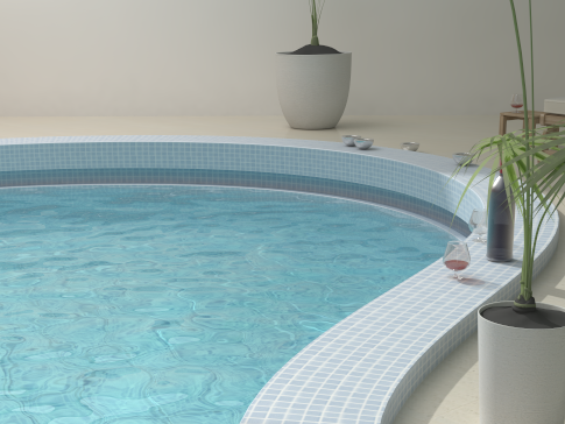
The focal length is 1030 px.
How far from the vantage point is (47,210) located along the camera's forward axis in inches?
273

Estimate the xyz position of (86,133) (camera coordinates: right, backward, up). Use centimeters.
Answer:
(-170, -889, 68)

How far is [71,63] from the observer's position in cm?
1009

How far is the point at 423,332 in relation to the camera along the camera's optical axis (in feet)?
10.8

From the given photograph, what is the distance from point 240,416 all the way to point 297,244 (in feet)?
8.29

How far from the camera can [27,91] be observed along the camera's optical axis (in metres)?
10.2

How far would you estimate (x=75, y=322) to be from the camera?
450 centimetres

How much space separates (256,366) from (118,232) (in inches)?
98.6

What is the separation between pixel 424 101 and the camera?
32.7 feet

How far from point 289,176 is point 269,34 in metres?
2.72

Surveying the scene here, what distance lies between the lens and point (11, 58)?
10112 mm

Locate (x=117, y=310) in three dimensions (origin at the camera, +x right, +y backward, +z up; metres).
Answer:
(-0.76, -4.67, -0.45)

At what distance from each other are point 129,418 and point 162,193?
414 centimetres

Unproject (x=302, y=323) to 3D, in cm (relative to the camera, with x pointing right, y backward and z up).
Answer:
(9, -449, -48)

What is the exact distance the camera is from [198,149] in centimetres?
773

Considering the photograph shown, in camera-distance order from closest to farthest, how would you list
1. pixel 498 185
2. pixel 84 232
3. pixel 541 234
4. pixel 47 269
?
pixel 498 185, pixel 541 234, pixel 47 269, pixel 84 232

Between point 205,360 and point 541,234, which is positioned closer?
point 205,360

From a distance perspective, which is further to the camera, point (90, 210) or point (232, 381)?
point (90, 210)

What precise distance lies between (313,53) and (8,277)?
4345mm

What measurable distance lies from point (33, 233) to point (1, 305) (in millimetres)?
1534

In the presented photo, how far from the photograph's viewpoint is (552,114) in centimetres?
704

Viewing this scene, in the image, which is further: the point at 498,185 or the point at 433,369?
the point at 498,185

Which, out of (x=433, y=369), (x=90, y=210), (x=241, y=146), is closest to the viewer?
(x=433, y=369)
